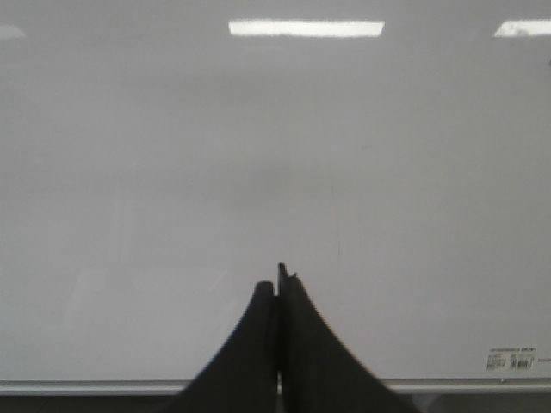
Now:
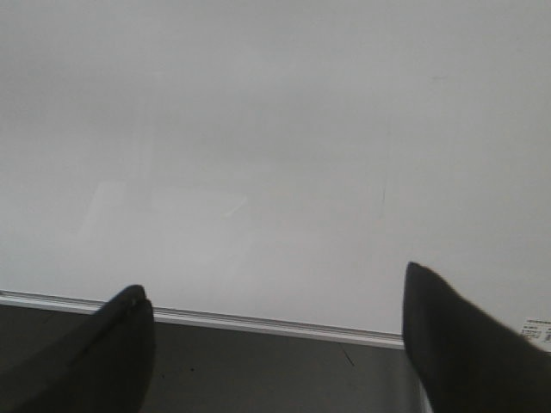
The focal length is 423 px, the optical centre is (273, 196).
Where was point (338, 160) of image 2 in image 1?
[296, 220]
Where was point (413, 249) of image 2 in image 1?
[375, 293]
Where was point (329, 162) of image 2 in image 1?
[288, 222]
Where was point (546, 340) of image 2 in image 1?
[512, 367]
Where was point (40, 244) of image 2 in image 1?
[30, 330]
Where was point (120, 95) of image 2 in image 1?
[101, 184]
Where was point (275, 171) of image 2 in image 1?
[243, 236]
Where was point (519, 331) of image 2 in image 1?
[485, 362]
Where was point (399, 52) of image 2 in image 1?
[331, 128]
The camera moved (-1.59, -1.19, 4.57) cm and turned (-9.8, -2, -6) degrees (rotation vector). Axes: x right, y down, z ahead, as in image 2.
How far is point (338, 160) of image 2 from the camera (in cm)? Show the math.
In image 1: (296, 220)
Lens distortion: small
Corrected for the turn = (296, 220) rotated by (9.8, 2, 6) degrees = (312, 151)
Disparity in x = 312 - 338 = -26 px
Pixels from centre = 312 - 273 = 39 px
Depth = (focal length * move right - pixels from centre * move ahead) / disparity = (423 * (-1.59) - 39 * 4.57) / (-26) = (-672.57 - 178.23) / (-26) = -850.8 / (-26) = 32.7 cm
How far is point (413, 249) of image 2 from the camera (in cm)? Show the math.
In image 1: (375, 293)
Lens distortion: small
Corrected for the turn = (375, 293) rotated by (9.8, 2, 6) degrees = (381, 230)
Disparity in x = 381 - 413 = -32 px
Pixels from centre = 381 - 273 = 108 px
Depth = (focal length * move right - pixels from centre * move ahead) / disparity = (423 * (-1.59) - 108 * 4.57) / (-32) = (-672.57 - 493.56) / (-32) = -1166.13 / (-32) = 36.4 cm
